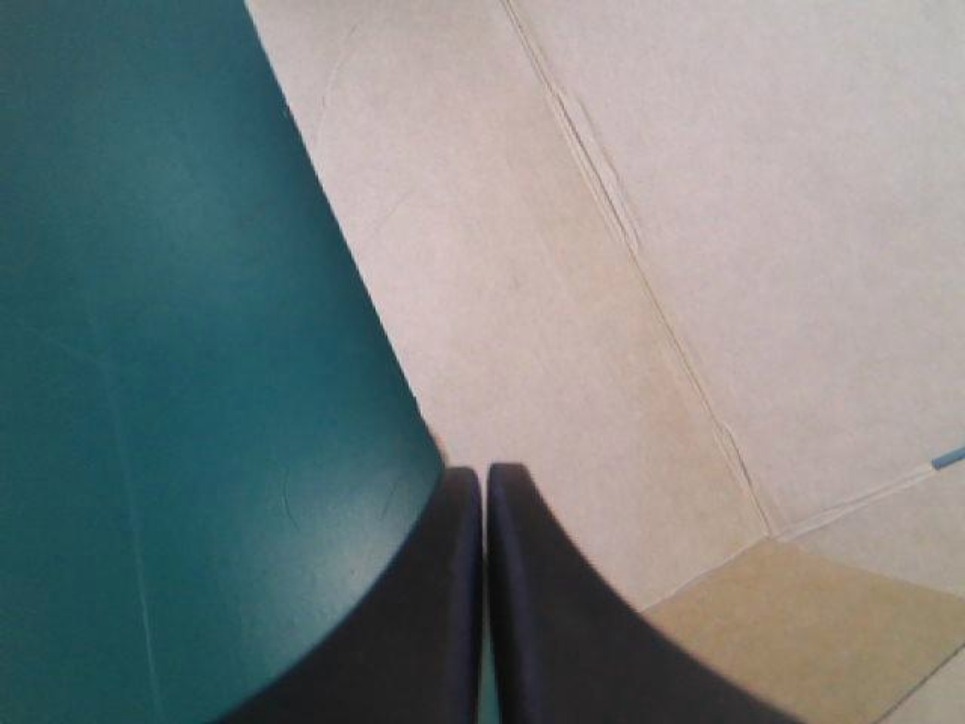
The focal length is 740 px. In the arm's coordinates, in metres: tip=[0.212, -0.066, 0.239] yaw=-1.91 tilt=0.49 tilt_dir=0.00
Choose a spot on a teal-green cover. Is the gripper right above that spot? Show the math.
Teal-green cover: pixel (219, 459)
Going straight down, the gripper lands at: (561, 445)
Offset right in the image ≈ -0.147 m
Offset up in the image ≈ -0.004 m
Image right, in the arm's axes = (cos(yaw), sin(yaw)) = (cos(-1.91), sin(-1.91)) = (-0.333, -0.943)
Image up, in the arm's axes = (-sin(yaw), cos(yaw)) = (0.943, -0.333)
Move = offset right × image right + offset up × image up = -0.147 × (-0.333, -0.943) + (-0.004) × (0.943, -0.333) = (0.045, 0.140) m
Goal = tip + move = (0.212, -0.066) + (0.045, 0.140) = (0.257, 0.074) m
Length of the move = √(0.045² + 0.140²) = 0.147 m
Lined up (within 0.02 m)? 0.147 ≥ 0.02, so no
